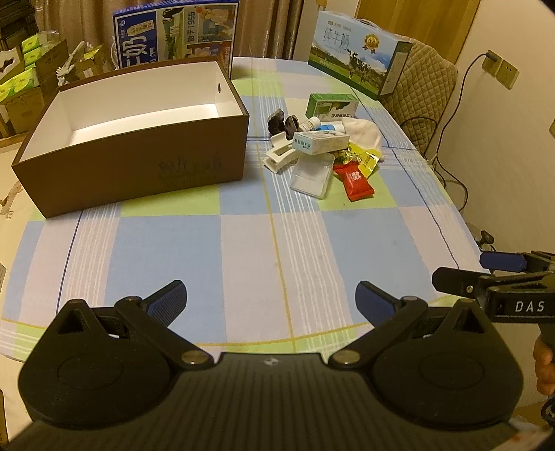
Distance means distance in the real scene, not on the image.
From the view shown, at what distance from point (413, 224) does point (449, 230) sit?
89mm

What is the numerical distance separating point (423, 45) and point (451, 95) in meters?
0.271

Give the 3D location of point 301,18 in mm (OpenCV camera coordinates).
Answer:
(181, -1216, 1207)

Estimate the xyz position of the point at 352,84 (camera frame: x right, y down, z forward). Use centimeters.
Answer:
(24.4, -40.8, 67.7)

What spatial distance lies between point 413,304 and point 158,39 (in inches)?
24.17

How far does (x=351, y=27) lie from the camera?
1.831 feet

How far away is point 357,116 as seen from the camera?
0.573m

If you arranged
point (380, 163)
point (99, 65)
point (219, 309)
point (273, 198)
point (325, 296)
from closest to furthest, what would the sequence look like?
1. point (219, 309)
2. point (325, 296)
3. point (273, 198)
4. point (380, 163)
5. point (99, 65)

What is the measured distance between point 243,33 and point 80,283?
66.78 inches

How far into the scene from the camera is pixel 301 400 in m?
0.045

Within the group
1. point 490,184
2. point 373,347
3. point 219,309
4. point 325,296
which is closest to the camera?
point 373,347

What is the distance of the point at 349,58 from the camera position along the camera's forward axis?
2.052ft

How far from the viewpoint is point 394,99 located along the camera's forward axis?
820 mm

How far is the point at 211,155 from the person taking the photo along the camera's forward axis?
336mm

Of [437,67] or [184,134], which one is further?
[437,67]

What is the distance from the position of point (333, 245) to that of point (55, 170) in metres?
0.391

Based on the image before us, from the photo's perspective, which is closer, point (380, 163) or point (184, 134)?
point (184, 134)

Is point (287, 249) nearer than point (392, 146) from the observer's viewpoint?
Yes

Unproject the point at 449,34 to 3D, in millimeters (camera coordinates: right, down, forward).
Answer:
(696, -726, 627)

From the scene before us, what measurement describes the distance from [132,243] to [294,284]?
214 mm

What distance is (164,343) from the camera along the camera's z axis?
0.064 metres

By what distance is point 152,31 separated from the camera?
0.394 metres

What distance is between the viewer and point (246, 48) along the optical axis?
1426mm
